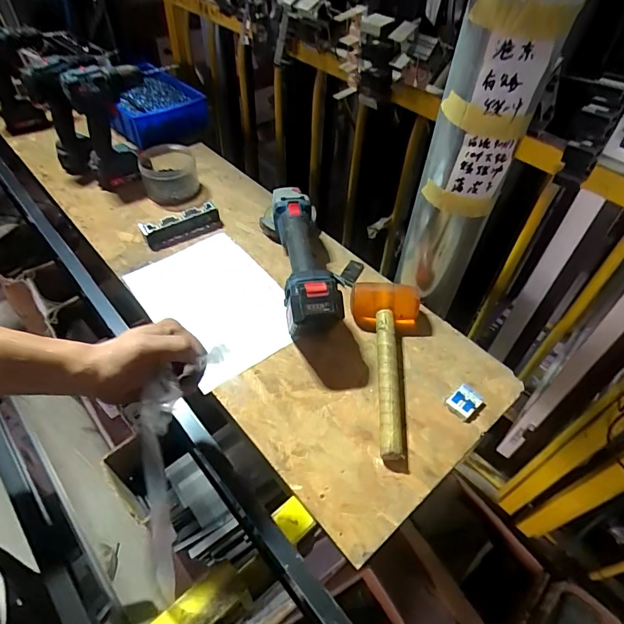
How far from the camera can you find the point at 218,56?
116.2 cm

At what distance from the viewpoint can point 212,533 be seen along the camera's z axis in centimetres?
88.3

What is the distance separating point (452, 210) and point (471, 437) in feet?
1.06

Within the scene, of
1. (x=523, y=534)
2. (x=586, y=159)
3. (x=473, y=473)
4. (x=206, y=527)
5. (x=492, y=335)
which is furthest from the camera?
(x=473, y=473)

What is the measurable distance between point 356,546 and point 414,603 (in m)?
1.02

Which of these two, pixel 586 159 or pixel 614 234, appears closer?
pixel 586 159

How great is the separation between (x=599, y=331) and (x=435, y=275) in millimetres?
400

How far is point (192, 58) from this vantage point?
1270mm

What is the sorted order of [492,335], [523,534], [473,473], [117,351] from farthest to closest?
[473,473], [523,534], [492,335], [117,351]

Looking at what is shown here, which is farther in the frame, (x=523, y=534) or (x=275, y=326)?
(x=523, y=534)

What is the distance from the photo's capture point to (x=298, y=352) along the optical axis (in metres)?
0.68

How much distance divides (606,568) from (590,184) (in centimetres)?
97.8

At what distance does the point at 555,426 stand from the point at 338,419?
0.78 meters

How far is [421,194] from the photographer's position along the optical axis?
0.66m

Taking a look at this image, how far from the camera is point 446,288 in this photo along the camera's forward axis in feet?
2.68

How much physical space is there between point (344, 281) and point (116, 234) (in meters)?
0.46

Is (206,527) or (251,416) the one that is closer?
(251,416)

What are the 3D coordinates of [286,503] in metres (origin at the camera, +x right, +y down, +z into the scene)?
(-0.032, 0.238, 0.533)

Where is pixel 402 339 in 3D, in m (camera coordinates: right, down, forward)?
(0.148, 0.045, 0.704)

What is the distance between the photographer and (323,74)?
3.264ft

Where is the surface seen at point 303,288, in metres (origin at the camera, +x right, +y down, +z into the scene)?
(-0.012, -0.033, 0.610)

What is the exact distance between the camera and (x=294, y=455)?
0.57 metres

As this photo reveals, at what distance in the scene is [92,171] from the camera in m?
0.94
